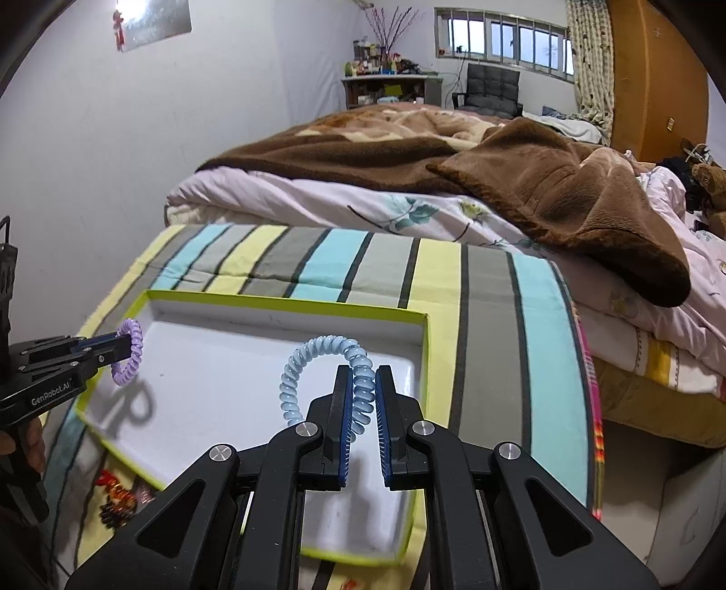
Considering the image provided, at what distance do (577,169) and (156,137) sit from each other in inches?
59.30

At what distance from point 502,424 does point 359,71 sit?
101.53 inches

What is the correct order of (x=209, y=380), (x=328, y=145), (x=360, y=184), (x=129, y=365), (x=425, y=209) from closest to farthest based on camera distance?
1. (x=129, y=365)
2. (x=209, y=380)
3. (x=425, y=209)
4. (x=360, y=184)
5. (x=328, y=145)

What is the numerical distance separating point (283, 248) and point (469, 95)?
235.1 centimetres

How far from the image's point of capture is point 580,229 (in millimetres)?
292

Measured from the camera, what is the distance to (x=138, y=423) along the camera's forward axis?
16.1 cm

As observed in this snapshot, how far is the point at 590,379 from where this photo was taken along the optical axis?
15.2 centimetres

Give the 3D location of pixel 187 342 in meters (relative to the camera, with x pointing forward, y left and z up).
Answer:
(0.217, 0.157, -0.034)

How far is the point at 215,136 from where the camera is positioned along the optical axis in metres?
1.12

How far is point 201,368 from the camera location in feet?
0.65

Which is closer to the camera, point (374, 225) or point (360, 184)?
point (374, 225)

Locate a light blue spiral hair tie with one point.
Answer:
(317, 351)

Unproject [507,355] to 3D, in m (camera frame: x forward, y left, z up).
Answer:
(0.187, -0.110, -0.038)

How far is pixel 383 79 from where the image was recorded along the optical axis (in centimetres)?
178.6

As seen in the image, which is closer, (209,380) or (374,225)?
(209,380)

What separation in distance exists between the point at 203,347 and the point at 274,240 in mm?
151

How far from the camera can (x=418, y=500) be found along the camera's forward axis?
4.99 inches

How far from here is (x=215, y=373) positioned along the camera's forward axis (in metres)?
0.19
